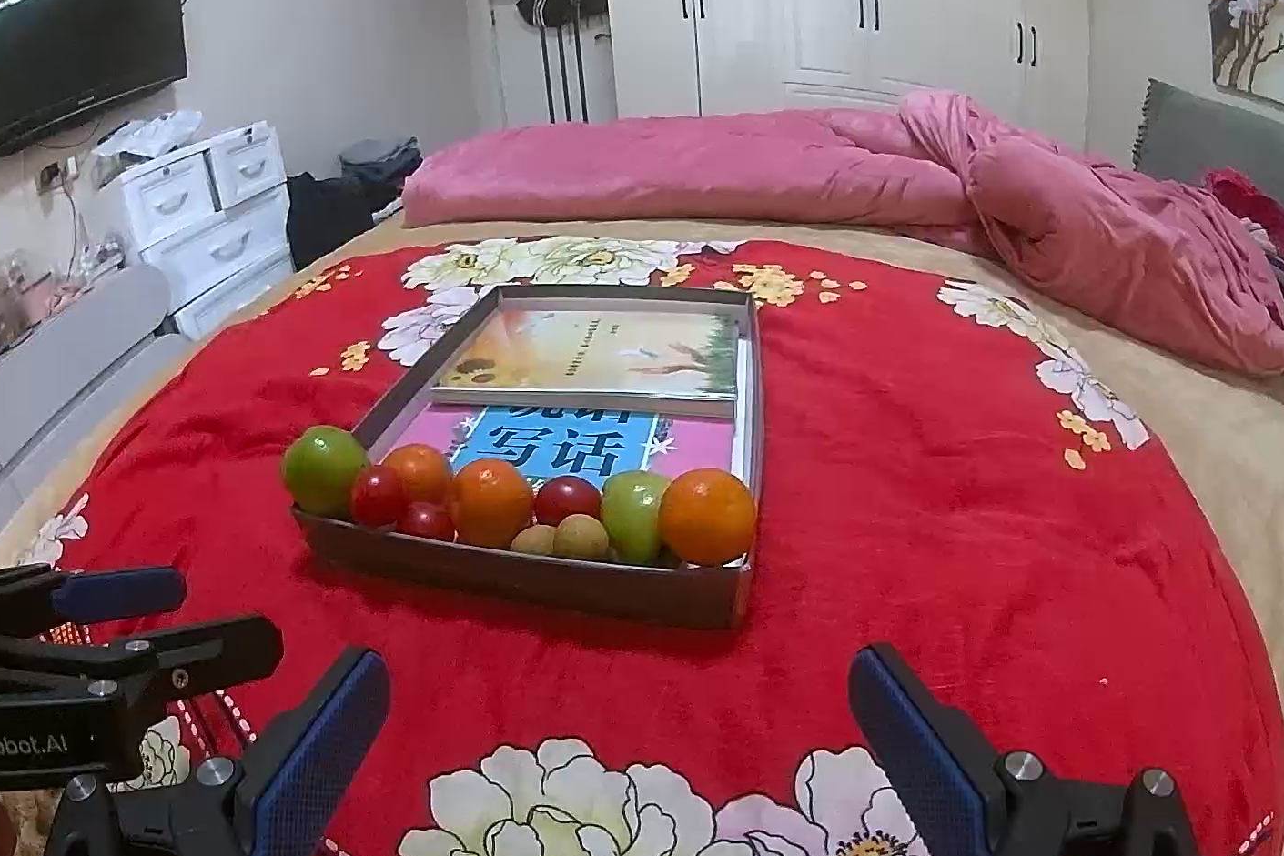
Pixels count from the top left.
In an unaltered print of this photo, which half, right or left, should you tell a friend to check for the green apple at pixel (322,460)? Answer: left
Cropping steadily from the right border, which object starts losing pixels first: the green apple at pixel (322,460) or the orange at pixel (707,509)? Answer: the orange
